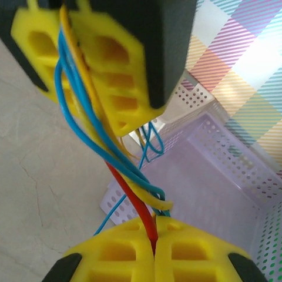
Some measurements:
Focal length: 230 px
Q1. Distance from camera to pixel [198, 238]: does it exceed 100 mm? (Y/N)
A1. N.

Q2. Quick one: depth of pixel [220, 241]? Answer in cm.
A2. 6.9

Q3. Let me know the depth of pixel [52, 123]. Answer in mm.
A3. 379

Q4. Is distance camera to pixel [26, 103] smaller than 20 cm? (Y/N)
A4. N.

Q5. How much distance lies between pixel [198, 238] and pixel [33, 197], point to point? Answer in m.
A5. 0.261

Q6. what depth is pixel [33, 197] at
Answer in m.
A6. 0.283

